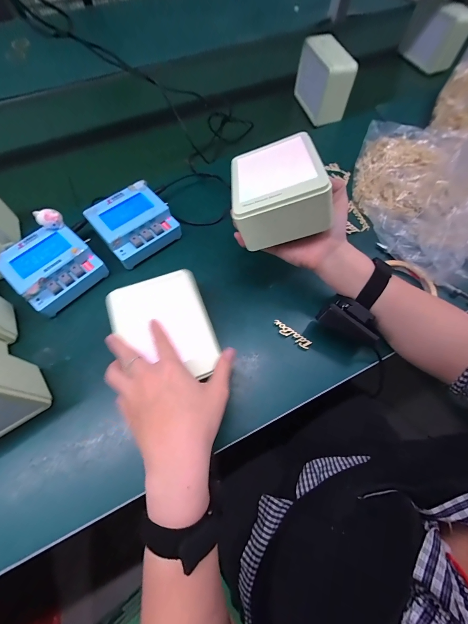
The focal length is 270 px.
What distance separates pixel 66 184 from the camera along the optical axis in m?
0.504

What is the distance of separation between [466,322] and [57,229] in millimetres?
538

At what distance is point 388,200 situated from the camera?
45.5 cm

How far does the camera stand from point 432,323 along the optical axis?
0.327 metres

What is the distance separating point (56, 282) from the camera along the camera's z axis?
0.359m

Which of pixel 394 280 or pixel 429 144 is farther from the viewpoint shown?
pixel 429 144

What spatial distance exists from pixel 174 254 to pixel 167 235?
0.034m

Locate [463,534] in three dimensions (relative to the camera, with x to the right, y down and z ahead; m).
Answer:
(0.135, 0.131, 0.160)

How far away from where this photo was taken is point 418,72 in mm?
728

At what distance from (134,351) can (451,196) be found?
517mm

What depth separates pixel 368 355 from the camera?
0.359m

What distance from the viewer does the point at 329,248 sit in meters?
0.319

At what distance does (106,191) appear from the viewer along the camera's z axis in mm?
504

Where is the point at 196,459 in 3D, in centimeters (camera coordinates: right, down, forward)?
(-3.0, 11.8, 21.8)

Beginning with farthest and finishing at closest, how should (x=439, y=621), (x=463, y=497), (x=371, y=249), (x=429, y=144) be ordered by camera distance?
(x=429, y=144) > (x=371, y=249) > (x=463, y=497) > (x=439, y=621)

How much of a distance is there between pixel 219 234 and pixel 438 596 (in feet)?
1.362

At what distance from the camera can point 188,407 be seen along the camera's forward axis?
237 millimetres

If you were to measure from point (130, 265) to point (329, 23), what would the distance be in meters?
1.137

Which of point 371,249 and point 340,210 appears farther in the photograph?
point 371,249

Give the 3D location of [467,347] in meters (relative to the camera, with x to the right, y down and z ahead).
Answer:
(0.272, 0.041, 0.317)

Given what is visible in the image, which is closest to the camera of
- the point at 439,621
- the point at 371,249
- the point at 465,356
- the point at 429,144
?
the point at 439,621

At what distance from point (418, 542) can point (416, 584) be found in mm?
49

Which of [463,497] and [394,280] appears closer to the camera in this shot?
[463,497]
